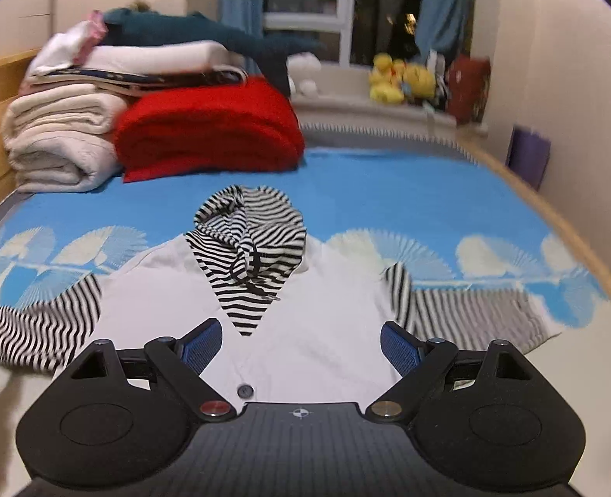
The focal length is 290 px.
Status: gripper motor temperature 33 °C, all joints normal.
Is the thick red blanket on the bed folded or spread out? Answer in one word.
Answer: Folded
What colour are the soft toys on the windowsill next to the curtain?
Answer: The soft toys are yellow.
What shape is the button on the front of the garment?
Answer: The button is round.
What's the range from the camera to the point at [237, 313]?
Answer: 16.3 inches
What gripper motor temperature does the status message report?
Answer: 33 °C
Compared with the red blanket located at [207, 127], is the black-and-white striped hood located at [250, 236] closer to the camera?
Answer: yep
What depth does the camera see the point at [478, 201] at?
Answer: 31.0 inches
camera to the point at [111, 266] longer than camera to the grey button located at [245, 390]?
Answer: yep
